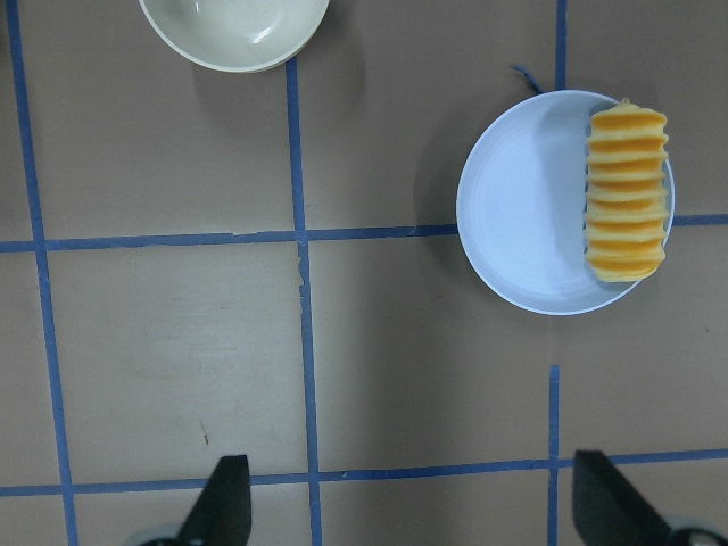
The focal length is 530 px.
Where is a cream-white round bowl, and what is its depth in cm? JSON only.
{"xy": [223, 34], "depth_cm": 45.7}
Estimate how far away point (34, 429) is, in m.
0.509
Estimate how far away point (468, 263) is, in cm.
50.6
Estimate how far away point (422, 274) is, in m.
0.505
